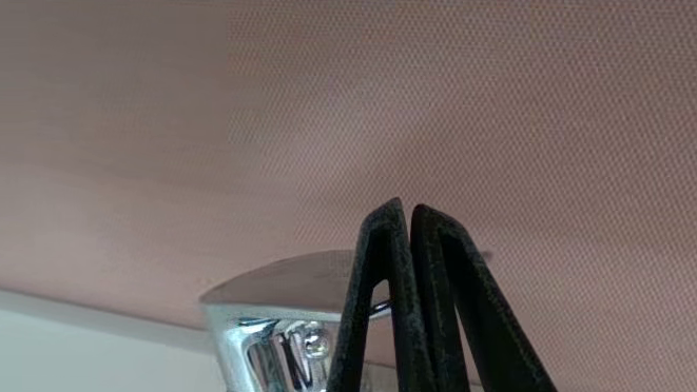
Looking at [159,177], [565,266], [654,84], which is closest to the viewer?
[654,84]

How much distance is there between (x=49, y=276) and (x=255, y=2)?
177mm

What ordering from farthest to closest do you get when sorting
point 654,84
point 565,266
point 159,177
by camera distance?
point 159,177 > point 565,266 > point 654,84

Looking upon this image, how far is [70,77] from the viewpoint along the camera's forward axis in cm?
26.1

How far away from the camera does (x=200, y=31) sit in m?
0.23

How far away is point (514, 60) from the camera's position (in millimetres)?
197

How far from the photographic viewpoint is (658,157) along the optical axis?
193 mm

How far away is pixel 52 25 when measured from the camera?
25.3 centimetres

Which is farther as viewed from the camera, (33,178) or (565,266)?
(33,178)

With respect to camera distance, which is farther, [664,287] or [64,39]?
[64,39]

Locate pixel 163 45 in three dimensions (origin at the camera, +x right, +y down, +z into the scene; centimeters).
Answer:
(-6.3, -5.1, 23.9)

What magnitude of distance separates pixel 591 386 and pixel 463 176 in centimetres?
9.1

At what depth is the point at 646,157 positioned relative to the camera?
7.64 inches

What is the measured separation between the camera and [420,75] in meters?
0.21

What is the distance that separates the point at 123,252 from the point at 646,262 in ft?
0.68

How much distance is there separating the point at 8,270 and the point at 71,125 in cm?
9.7

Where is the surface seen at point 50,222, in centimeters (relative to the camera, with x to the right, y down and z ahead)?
(-13.2, 1.2, 30.2)

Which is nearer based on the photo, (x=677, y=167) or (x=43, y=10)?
(x=677, y=167)

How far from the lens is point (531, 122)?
20.3cm

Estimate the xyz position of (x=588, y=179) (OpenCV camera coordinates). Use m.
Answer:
(0.073, -0.005, 0.203)

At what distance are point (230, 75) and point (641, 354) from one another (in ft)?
0.55

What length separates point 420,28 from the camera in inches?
7.99

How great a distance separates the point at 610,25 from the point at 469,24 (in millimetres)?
38
